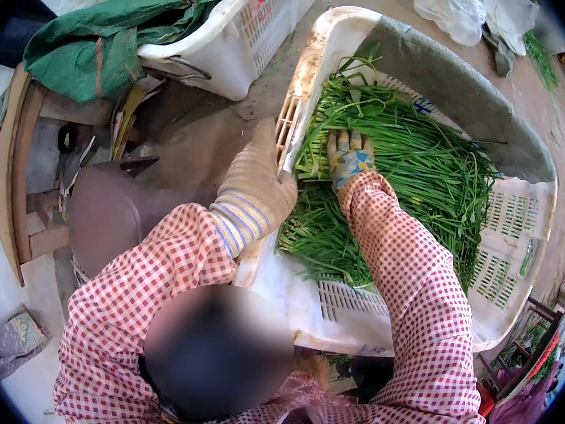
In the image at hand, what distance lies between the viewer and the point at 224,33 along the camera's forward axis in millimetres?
261

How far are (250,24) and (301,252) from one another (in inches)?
19.06

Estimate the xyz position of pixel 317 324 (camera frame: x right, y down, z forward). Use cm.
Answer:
(5.1, 16.6, 28.5)

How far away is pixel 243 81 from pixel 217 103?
132 millimetres

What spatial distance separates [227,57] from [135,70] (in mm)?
178

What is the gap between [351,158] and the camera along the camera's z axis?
35.8 centimetres

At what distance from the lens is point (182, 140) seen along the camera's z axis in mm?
596

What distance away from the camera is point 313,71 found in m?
0.21

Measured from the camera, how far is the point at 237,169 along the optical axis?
0.21 m

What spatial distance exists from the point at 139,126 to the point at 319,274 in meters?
0.74

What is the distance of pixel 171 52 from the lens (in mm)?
210

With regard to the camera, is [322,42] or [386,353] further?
[386,353]

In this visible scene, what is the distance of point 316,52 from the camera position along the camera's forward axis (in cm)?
20.3

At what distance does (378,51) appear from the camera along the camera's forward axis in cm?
24.1

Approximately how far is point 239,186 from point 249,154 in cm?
3.3

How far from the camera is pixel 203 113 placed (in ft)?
1.89

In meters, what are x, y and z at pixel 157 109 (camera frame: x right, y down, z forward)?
(-0.420, -0.343, 0.582)

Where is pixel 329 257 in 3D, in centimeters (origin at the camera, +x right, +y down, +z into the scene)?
(10.3, 9.8, 45.8)

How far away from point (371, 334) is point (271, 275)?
0.20 m
